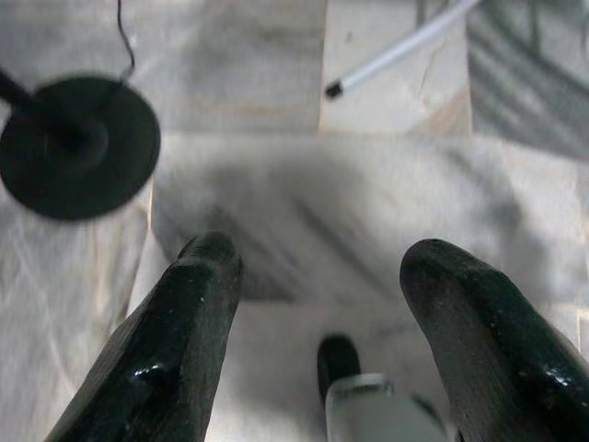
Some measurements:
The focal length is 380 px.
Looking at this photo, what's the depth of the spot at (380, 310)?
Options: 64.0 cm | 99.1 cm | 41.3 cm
64.0 cm
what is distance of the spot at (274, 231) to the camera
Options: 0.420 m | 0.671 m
0.671 m
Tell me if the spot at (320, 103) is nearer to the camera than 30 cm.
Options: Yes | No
No
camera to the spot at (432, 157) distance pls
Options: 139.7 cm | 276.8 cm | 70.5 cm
70.5 cm
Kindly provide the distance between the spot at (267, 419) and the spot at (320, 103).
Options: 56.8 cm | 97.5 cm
56.8 cm
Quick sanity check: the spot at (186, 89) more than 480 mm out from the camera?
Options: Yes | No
Yes
